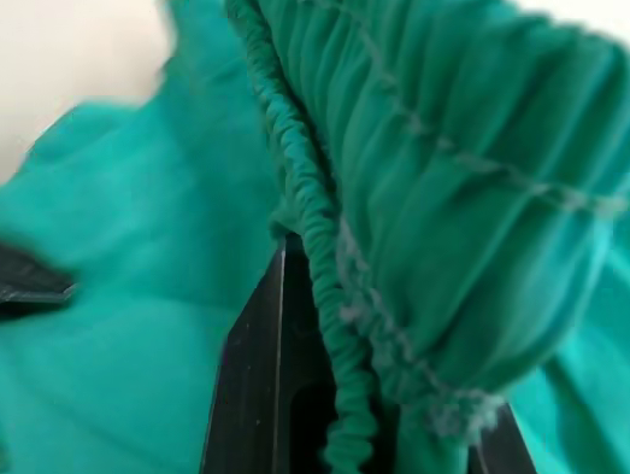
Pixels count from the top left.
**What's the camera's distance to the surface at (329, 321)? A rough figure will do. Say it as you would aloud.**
Sixty-two millimetres.

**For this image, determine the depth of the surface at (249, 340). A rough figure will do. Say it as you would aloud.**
Sixty-four millimetres.

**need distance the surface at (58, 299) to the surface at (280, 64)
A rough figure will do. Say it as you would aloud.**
Ninety-seven millimetres.

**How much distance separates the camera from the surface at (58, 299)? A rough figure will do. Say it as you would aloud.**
One hundred thirty-three millimetres.

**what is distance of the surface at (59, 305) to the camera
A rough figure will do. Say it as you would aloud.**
One hundred thirty-seven millimetres.

